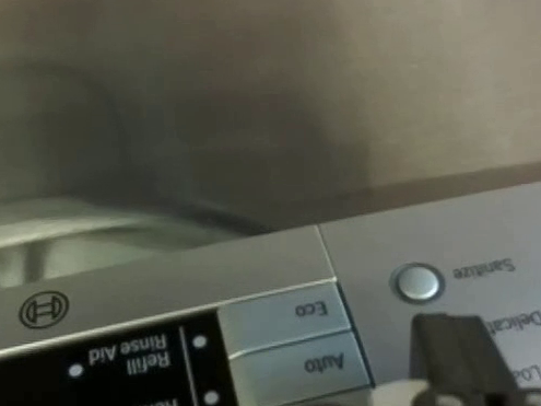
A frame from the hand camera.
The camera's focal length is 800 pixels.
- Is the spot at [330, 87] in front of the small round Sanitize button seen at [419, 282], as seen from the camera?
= no
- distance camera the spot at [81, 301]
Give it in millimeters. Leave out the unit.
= 194
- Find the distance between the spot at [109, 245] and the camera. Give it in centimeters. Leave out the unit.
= 23.0
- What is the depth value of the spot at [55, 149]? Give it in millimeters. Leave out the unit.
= 270
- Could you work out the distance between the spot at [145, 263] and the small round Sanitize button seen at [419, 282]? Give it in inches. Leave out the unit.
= 2.7
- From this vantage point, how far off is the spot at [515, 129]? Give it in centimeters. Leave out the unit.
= 25.2
